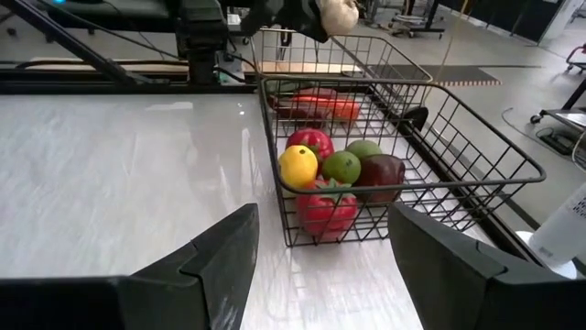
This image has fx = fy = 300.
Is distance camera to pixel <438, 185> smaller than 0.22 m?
no
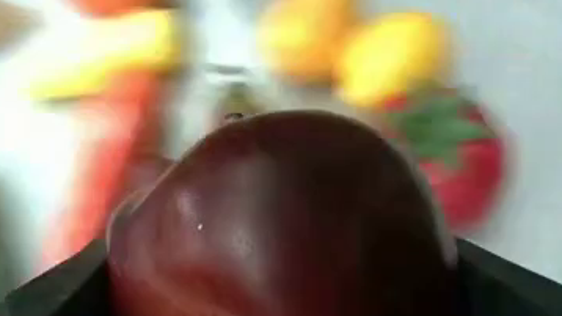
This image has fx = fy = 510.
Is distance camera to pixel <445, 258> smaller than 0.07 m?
no
